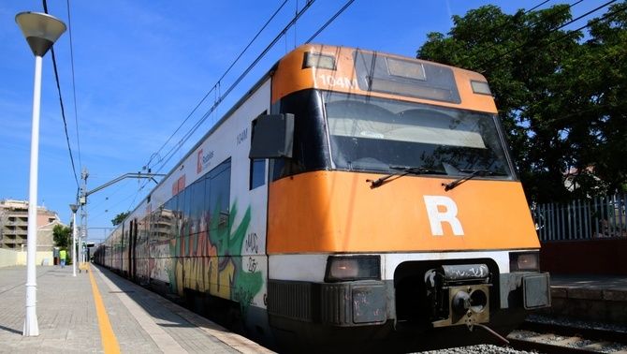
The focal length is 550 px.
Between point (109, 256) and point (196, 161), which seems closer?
point (196, 161)

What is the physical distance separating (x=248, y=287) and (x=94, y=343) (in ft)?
5.91

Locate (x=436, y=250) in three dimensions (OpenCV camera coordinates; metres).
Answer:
(1.12, 0.67, 5.03)

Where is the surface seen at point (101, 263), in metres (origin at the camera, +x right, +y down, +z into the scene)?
(-21.38, 8.73, 55.53)

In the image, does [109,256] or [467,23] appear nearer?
[467,23]

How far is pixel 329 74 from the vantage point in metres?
5.34

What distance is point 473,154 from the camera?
5816mm

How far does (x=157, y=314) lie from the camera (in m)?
8.78

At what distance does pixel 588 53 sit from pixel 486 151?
555 inches

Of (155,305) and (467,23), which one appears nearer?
(155,305)

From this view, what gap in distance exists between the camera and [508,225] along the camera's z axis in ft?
18.1

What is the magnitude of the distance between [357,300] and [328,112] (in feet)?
5.77

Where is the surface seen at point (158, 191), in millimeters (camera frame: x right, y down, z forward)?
(-4198, 393, 14922)

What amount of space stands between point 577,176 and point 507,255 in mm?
15973

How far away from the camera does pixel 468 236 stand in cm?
521

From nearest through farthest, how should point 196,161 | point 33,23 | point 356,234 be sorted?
point 356,234 < point 33,23 < point 196,161

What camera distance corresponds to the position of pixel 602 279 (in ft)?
41.2

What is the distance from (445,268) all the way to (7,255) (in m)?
47.9

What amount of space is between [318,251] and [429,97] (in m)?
2.21

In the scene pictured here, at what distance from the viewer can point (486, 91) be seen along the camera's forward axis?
6.37m

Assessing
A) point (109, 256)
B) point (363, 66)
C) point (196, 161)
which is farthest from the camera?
point (109, 256)

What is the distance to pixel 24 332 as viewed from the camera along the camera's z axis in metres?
6.45

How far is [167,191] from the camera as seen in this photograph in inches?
514
